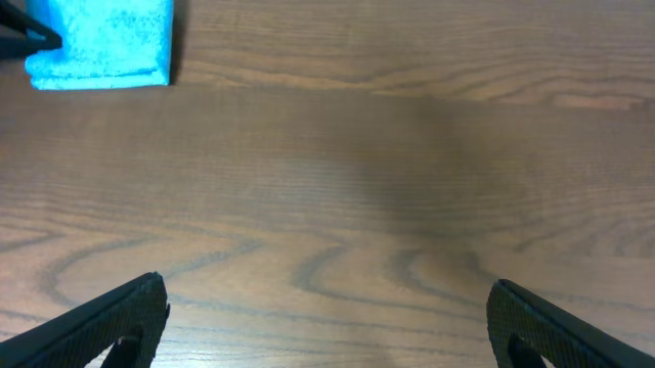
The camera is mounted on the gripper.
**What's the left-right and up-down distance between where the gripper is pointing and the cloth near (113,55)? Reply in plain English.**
You'd go 231 millimeters to the left and 49 millimeters up.

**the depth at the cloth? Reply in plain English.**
It's 356 millimeters away.

